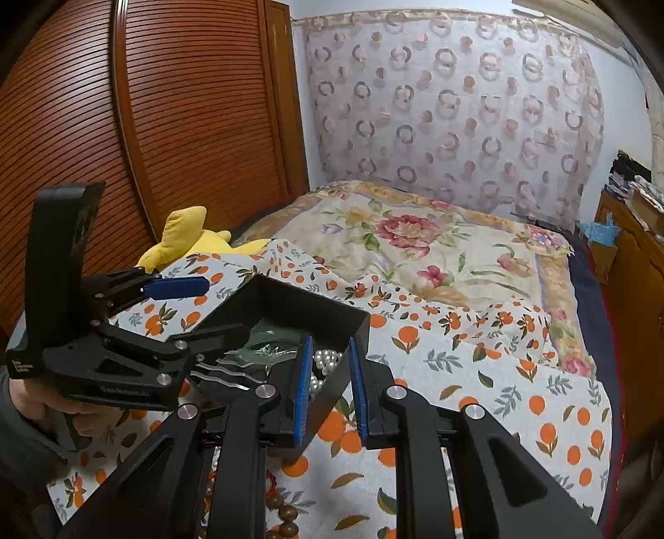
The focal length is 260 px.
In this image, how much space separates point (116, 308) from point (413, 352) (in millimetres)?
262

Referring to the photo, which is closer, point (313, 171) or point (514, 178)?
point (514, 178)

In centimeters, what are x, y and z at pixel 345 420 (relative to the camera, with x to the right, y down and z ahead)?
(1.2, 11.6, 18.8)

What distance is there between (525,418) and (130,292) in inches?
13.72

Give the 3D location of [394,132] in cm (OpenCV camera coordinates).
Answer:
(48.0, -110.9, 165.1)

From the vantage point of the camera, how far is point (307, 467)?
157mm

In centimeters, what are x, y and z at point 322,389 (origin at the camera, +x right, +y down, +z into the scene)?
(-0.5, 7.2, 15.8)

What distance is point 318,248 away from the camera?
2.945 feet

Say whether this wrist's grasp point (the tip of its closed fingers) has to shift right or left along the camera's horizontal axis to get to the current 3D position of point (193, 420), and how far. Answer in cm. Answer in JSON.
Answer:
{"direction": "left", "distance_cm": 4.2}

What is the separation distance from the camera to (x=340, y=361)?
17.3 cm

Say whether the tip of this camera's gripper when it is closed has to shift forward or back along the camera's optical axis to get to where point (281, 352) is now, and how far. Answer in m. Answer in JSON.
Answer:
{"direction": "forward", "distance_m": 0.081}

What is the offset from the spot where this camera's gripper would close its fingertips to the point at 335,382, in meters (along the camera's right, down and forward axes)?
(0.003, 0.039, 0.049)

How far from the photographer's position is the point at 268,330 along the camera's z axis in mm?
252

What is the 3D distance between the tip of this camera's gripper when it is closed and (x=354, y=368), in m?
0.037

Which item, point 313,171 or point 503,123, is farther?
point 313,171

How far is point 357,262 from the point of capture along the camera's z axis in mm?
817

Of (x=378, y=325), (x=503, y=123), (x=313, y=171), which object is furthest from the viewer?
(x=313, y=171)

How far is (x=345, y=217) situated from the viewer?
3.512ft

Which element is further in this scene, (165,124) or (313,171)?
(313,171)

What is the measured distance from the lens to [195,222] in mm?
566

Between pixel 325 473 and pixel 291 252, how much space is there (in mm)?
631

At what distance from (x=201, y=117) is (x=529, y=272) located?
1326 mm

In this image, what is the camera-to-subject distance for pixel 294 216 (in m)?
1.040

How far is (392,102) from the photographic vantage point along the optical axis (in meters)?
1.510

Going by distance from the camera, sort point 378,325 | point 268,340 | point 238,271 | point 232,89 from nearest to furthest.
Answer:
point 268,340, point 378,325, point 238,271, point 232,89

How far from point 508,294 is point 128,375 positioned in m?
0.842

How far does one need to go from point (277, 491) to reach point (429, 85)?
204.2 centimetres
